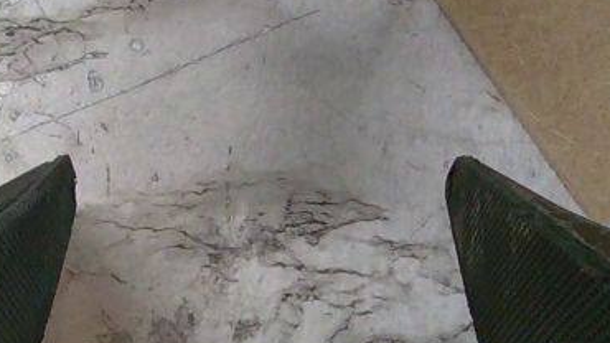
How far should the hand move laterally to line up with the brown cloth at pixel <594, 15>, in m? 0.135 right
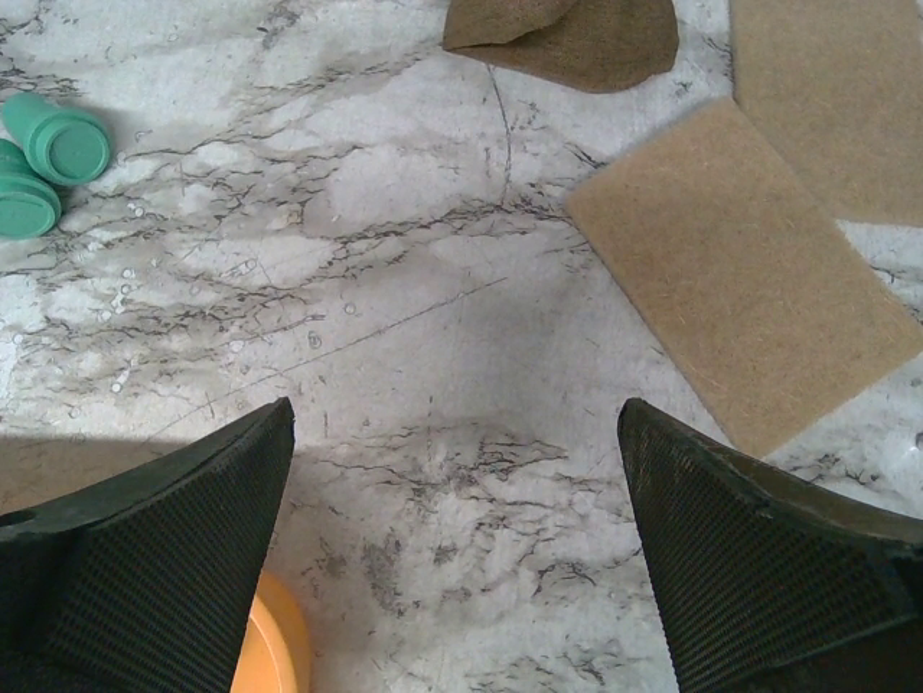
How far should the hand move laterally to line up with the brown cloth at pixel <597, 46>, in m? 0.070 right
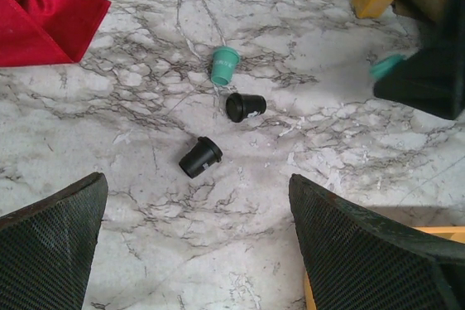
How far should the hand move laterally to line up with the red cloth at pixel <7, 13>, in m? 0.212 left
